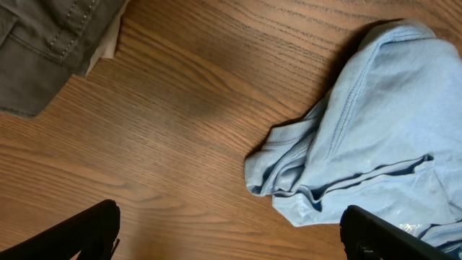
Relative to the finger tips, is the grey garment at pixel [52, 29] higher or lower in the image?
The grey garment at pixel [52, 29] is higher in the image.
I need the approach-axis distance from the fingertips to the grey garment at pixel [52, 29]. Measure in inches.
2.3 in ahead.
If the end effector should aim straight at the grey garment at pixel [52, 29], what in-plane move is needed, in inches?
Shift 3.6 in to the left and 2.6 in up.
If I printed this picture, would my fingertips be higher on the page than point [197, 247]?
Yes.
